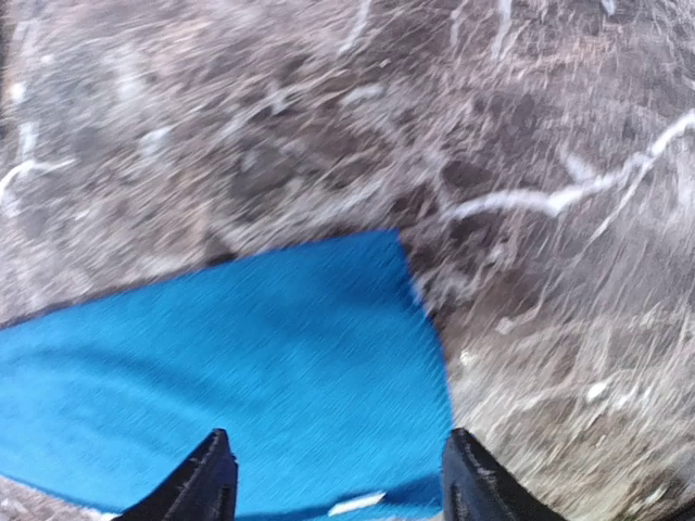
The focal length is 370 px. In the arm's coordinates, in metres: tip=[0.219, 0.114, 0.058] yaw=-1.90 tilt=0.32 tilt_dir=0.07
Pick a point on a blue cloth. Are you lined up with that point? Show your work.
Blue cloth: at (302, 350)
Where the gripper would land: (355, 375)
Error right in the picture: about -0.020 m
Error up in the picture: about 0.010 m
Picture right, in the arm's axes = (cos(yaw), sin(yaw)) = (cos(-1.90), sin(-1.90)) = (-0.323, -0.946)
Picture up, in the arm's axes = (-sin(yaw), cos(yaw)) = (0.946, -0.323)
Move = error right * picture right + error up * picture up = -0.020 * (-0.323, -0.946) + 0.010 * (0.946, -0.323) = (0.016, 0.016) m
New position = tip + move = (0.219, 0.114) + (0.016, 0.016) = (0.235, 0.130) m
Length of the move = sqrt(0.016^2 + 0.016^2) = 0.023 m
Lined up (within 0.02 m)? 0.023 >= 0.02, so no
